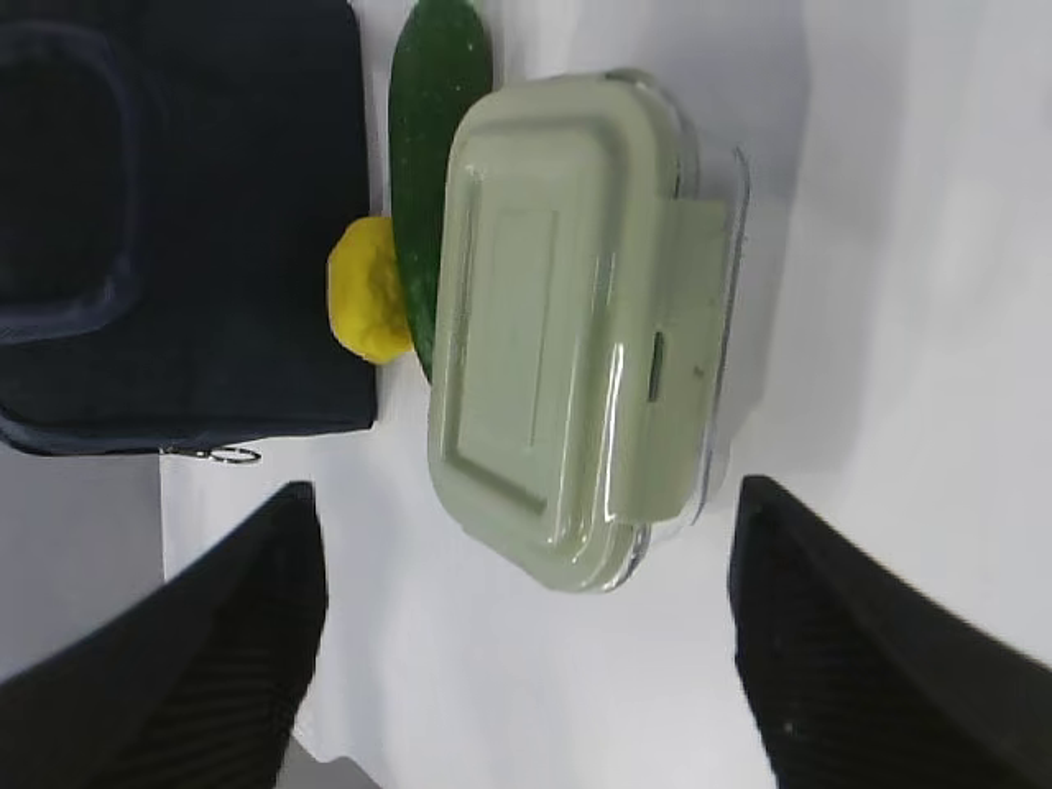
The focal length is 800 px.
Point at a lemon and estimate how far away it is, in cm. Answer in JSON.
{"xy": [367, 299], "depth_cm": 37.0}
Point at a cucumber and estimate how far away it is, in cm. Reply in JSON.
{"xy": [444, 53], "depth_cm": 32.9}
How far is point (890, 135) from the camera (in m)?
0.21
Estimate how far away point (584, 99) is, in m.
0.22
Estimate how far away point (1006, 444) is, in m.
0.19
